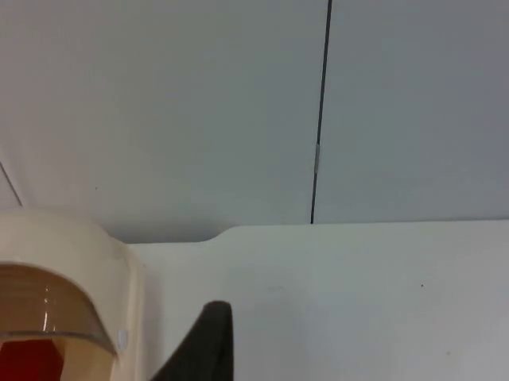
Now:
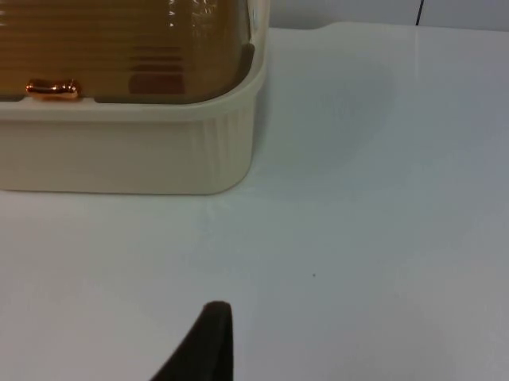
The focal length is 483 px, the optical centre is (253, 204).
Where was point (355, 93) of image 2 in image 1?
[256, 332]
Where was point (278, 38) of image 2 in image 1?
[170, 259]
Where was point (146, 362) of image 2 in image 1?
out of view
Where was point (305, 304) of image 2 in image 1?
out of view
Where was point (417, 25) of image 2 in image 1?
[311, 223]
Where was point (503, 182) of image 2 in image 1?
out of view
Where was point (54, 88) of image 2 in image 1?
out of view
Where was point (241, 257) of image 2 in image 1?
out of view
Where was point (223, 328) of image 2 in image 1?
on the gripper
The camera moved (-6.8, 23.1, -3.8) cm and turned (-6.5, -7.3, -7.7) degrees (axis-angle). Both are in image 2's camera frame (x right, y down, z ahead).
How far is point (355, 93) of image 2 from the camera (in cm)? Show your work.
In image 1: (256, 332)
Lens distortion: small
Corrected for the turn = (256, 332) rotated by (6.5, 7.3, 7.7) degrees = (304, 279)
Parallax in y = 279 - 93 = 186 px
Pixels from centre = 279 - 204 = 75 px
Depth = (focal length * move down - pixels from centre * move ahead) / parallax = (483 * 23.1 - 75 * (-3.8)) / 186 = (11157.3 - (-285)) / 186 = 11442.3 / 186 = 61.5 cm
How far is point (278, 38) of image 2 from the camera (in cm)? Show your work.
In image 1: (170, 259)
Lens distortion: small
Corrected for the turn = (170, 259) rotated by (6.5, 7.3, 7.7) degrees = (230, 196)
Parallax in y = 196 - 38 = 158 px
Pixels from centre = 196 - 204 = -8 px
Depth = (focal length * move down - pixels from centre * move ahead) / parallax = (483 * 23.1 - (-8) * (-3.8)) / 158 = (11157.3 - 30.4) / 158 = 11126.9 / 158 = 70.4 cm
